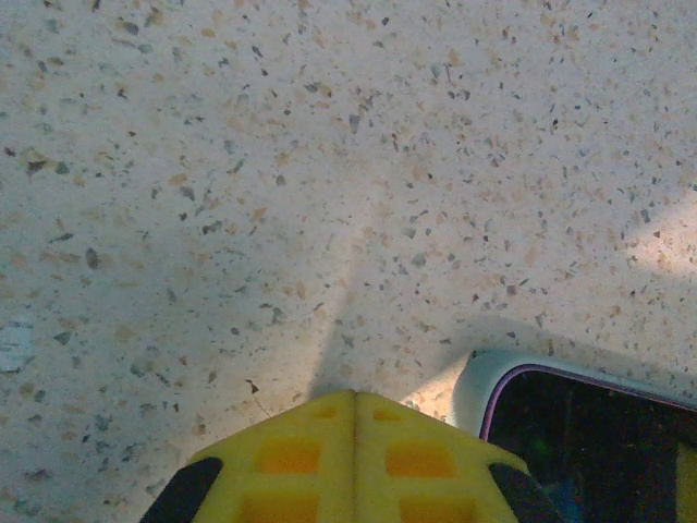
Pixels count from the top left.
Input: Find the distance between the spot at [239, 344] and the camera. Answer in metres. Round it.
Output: Depth: 0.09 metres.
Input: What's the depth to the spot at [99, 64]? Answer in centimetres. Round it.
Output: I'd estimate 8 centimetres.
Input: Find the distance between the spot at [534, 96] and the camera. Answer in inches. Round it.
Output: Its depth is about 5 inches.
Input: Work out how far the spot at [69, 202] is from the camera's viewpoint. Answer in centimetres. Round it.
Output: Estimated at 8 centimetres.
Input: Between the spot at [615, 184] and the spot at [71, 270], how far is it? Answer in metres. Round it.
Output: The distance is about 0.14 metres.
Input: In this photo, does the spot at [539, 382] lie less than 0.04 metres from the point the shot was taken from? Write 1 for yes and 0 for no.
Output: 0
